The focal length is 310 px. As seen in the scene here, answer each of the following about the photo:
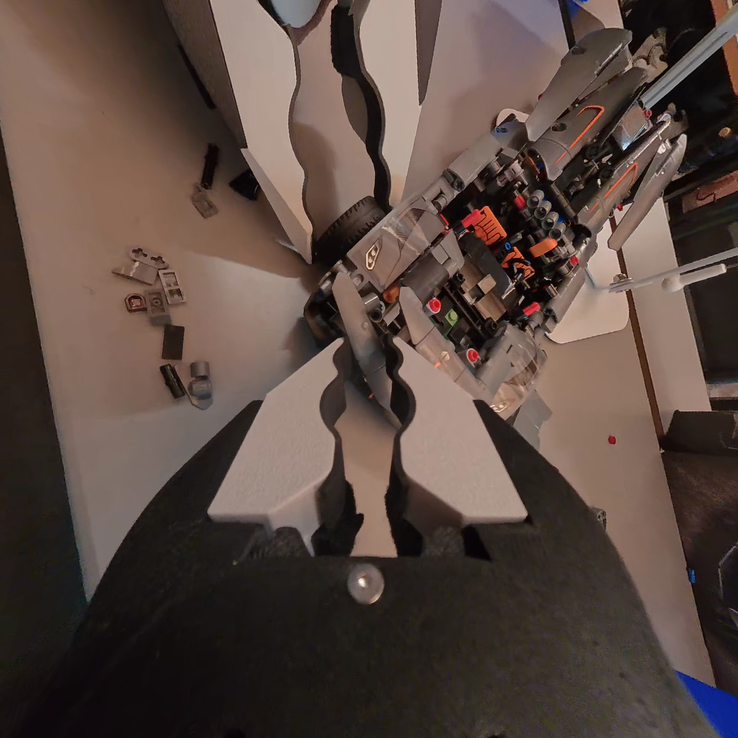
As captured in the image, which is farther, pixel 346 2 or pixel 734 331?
pixel 734 331

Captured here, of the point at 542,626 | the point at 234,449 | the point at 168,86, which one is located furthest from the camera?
the point at 168,86

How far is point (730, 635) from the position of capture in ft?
1.091

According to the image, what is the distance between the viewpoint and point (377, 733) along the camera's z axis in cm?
3.6

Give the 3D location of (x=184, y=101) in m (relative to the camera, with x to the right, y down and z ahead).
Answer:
(-0.097, -0.141, 0.163)

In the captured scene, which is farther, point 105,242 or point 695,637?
point 695,637

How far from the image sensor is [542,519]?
63 mm

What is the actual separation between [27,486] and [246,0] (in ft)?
0.598

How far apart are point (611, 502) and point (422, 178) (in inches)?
13.45

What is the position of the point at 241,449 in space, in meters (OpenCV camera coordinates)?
(-0.032, 0.020, 0.077)

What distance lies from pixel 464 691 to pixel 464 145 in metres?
0.328

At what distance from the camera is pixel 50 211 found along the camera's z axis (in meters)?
0.133

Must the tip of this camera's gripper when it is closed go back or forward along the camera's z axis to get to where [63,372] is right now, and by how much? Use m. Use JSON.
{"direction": "back", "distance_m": 0.024}

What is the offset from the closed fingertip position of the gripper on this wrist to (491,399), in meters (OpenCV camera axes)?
(0.057, 0.029, -0.007)

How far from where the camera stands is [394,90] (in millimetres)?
135

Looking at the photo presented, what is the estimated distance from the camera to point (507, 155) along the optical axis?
0.187m

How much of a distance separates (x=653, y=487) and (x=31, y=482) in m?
0.498

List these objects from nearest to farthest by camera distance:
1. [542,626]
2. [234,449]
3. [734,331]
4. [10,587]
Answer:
[542,626]
[234,449]
[10,587]
[734,331]

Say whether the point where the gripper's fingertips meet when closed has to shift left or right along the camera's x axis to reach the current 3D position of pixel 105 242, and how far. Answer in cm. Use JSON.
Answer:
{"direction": "left", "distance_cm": 12.0}

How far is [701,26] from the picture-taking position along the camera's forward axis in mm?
1151

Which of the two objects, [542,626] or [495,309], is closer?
[542,626]

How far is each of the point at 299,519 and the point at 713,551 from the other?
0.495 m

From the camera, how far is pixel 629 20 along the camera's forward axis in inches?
54.50

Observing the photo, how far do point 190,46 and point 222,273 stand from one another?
8.4 centimetres

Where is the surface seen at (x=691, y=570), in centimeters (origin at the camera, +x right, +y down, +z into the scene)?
(36.6, 22.8, 35.2)

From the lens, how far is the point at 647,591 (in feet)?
1.019

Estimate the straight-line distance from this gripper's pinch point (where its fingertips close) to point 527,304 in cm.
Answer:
11.3
